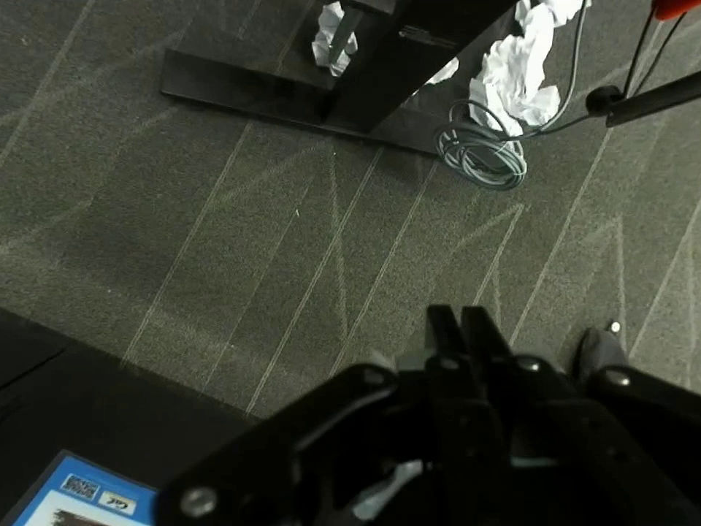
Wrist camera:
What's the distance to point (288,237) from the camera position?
~0.950 m.
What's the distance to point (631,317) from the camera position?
~1.124 m.
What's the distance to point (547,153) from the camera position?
~1.068 m.
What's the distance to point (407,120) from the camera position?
~0.964 m.
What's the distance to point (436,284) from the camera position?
~1.020 m.
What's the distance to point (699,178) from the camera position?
~1.147 m.
